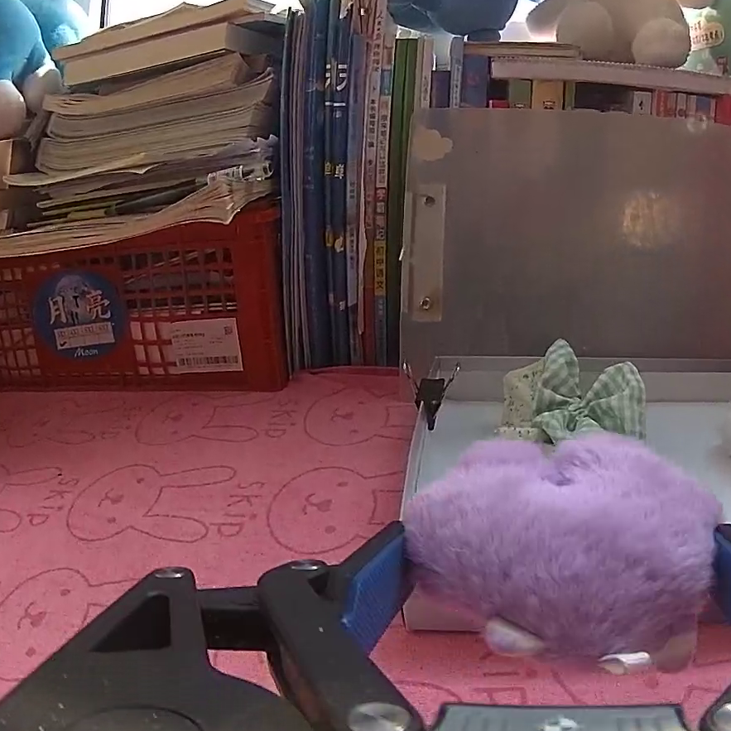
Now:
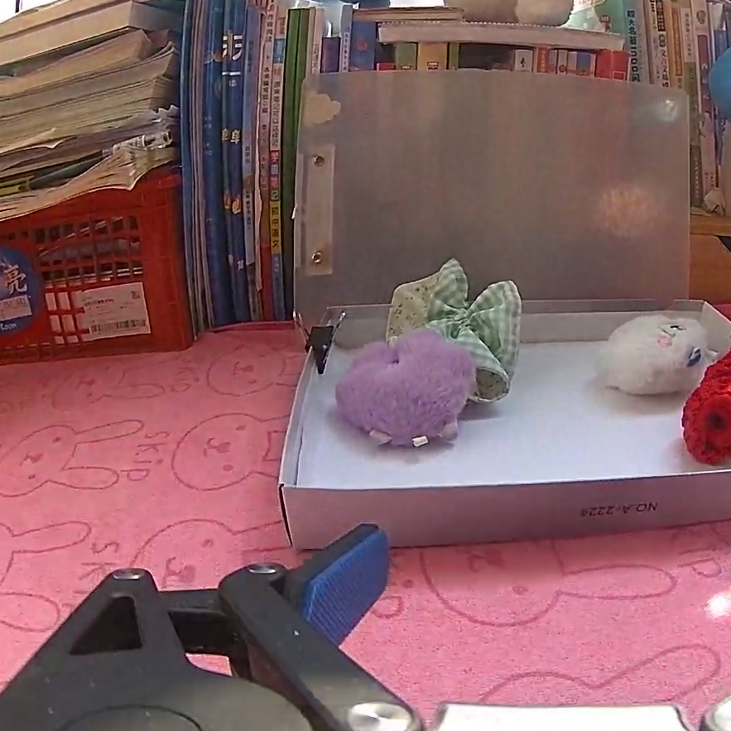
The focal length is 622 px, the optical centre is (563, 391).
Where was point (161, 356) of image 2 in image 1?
[254, 396]
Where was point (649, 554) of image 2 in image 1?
out of view
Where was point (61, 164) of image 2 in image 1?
[151, 190]
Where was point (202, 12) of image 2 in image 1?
[303, 37]
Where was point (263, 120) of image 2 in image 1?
[369, 155]
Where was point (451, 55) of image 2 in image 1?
[567, 94]
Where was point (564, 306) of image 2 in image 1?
[683, 365]
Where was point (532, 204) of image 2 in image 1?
[652, 256]
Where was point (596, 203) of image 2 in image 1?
[716, 258]
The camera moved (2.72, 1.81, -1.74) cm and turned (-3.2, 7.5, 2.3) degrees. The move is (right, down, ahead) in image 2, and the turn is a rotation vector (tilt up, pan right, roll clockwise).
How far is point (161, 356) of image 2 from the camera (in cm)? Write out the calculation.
Same point in image 1: (254, 396)
Lens distortion: too large to triangulate
Estimated depth ≈ 40.6 cm
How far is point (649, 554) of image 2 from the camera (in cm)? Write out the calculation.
Same point in image 1: out of view, so can't triangulate
Estimated depth ≈ 27.6 cm
